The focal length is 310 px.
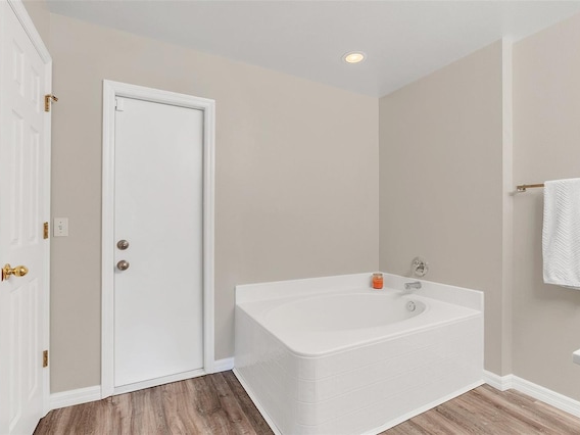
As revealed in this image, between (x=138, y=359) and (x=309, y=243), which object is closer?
(x=138, y=359)

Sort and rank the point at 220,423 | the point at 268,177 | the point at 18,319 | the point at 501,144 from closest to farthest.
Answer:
the point at 18,319, the point at 220,423, the point at 501,144, the point at 268,177

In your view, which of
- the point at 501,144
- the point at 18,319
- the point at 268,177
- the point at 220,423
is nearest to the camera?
the point at 18,319

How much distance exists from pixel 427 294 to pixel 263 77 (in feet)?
7.24

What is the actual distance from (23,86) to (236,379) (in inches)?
82.7

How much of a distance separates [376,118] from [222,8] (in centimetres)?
178

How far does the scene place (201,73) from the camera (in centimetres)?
230

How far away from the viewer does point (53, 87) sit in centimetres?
188

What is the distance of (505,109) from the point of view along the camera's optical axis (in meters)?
2.07

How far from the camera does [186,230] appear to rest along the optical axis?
90.5 inches

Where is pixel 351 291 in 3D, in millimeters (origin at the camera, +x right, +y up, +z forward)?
(553, -660, 2770)

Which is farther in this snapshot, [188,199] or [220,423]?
[188,199]

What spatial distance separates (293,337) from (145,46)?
2.11 metres

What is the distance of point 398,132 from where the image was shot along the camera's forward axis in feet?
9.33

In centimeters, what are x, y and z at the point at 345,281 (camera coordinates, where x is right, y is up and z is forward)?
(51, -59, 285)

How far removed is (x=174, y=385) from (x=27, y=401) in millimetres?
825

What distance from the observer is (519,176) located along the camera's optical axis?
6.82 ft

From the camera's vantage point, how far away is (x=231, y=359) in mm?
2377

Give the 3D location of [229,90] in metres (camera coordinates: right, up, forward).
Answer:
(-0.46, 0.97, 2.39)

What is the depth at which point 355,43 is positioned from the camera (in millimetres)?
2131

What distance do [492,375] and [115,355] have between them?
2534 millimetres

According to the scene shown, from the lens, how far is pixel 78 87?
1944 mm
